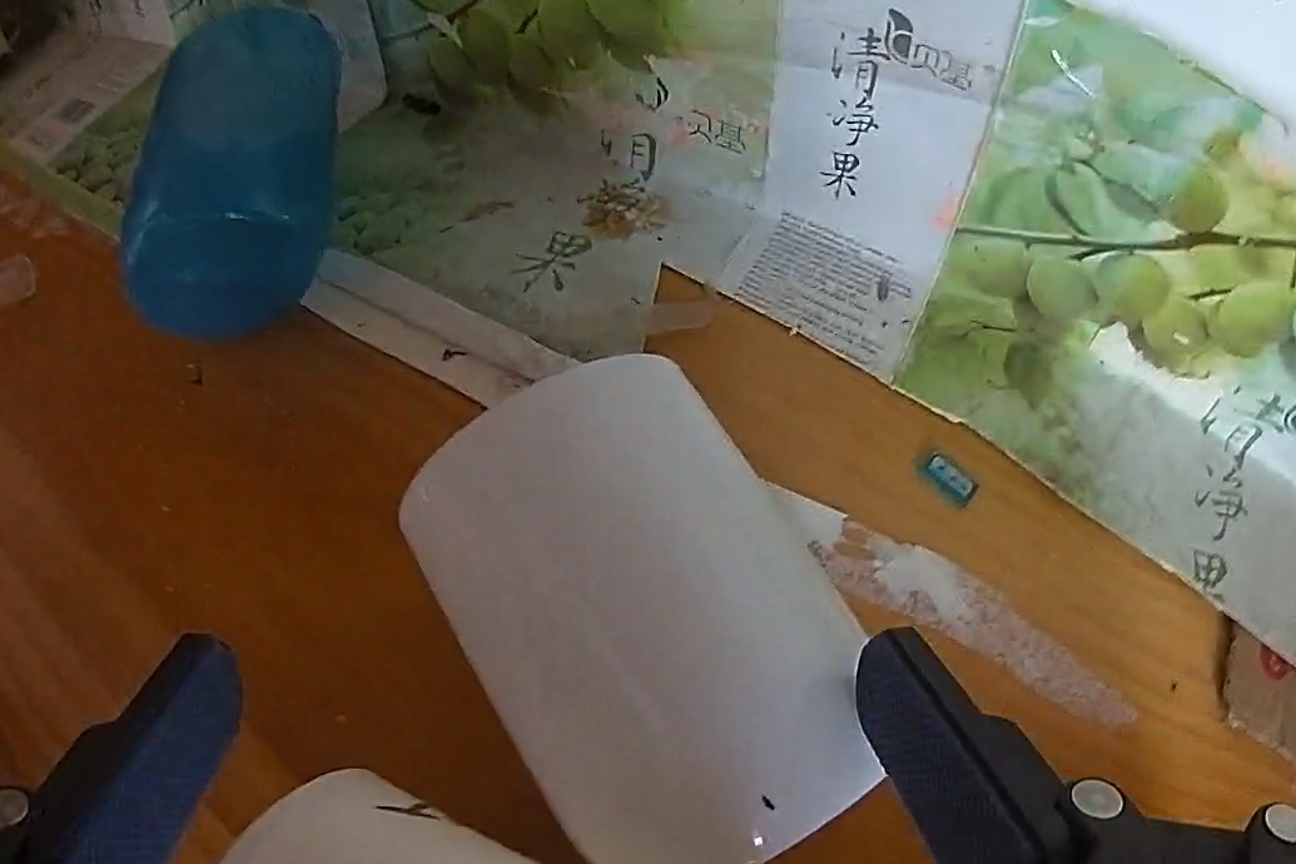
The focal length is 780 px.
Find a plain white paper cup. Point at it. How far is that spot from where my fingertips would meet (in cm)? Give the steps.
Where the fingertips would meet: pixel (561, 633), depth ≈ 12.9 cm
Plain white paper cup: pixel (649, 627), depth ≈ 12.0 cm
Forward = object depth - fingertip depth = 12.0 - 12.9 = -0.9 cm
Right of the fingertips ≈ 1.4 cm
Down from the fingertips ≈ -0.3 cm
Distance = √(forward² + right² + down²) = √((-0.9)² + 1.4² + (-0.3)²) = 1.7 cm
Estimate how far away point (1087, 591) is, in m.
0.159
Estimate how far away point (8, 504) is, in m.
0.203
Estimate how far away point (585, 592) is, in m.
0.125
